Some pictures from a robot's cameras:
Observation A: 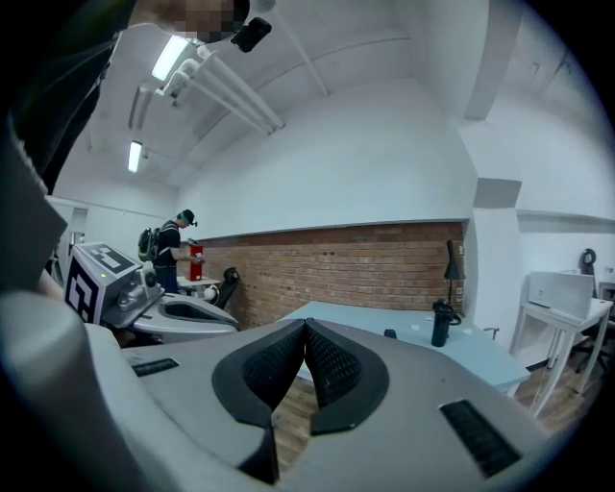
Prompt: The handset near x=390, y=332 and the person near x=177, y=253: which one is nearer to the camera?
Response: The handset

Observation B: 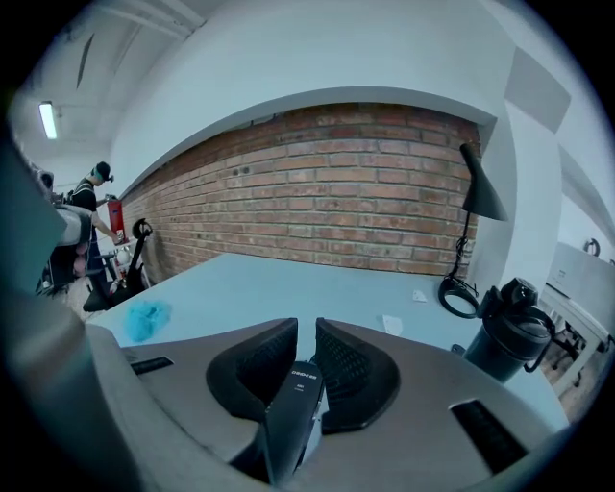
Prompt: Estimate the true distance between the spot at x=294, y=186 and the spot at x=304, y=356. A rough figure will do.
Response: 0.6m

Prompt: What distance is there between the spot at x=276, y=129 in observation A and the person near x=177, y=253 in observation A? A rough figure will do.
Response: 2.0m

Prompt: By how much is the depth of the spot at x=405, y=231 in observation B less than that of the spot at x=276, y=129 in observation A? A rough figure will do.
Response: 1.1m

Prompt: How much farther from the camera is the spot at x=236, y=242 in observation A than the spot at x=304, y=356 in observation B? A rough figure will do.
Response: 1.7m

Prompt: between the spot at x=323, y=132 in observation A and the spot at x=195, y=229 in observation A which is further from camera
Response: The spot at x=195, y=229 in observation A

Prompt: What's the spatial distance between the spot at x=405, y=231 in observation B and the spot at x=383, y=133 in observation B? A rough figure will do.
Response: 0.4m

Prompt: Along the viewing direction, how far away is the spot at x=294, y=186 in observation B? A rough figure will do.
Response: 0.6m

